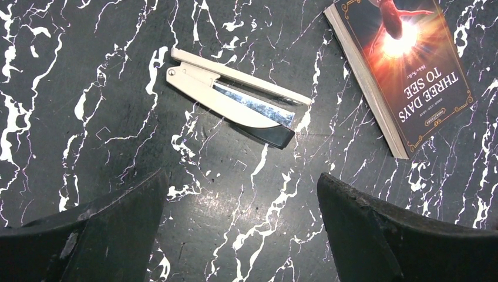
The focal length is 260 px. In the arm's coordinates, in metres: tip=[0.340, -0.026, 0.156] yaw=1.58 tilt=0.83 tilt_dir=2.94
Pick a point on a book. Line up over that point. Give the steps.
Book: pixel (391, 33)
Going straight down, the gripper lands at: (214, 149)
Gap right in the picture ≈ 0.213 m
Gap up in the picture ≈ 0.139 m
Picture right, in the arm's axes = (cos(yaw), sin(yaw)) = (cos(1.58), sin(1.58)) = (-0.009, 1.000)
Picture up, in the arm's axes = (-sin(yaw), cos(yaw)) = (-1.000, -0.009)
Move = gap right * picture right + gap up * picture up = 0.213 * (-0.009, 1.000) + 0.139 * (-1.000, -0.009) = (-0.141, 0.212) m
New position = tip + move = (0.340, -0.026) + (-0.141, 0.212) = (0.199, 0.186) m
Distance to move = sqrt((-0.141)^2 + 0.212^2) = 0.255 m
Lined up already (within 0.02 m)? 0.255 >= 0.02, so no
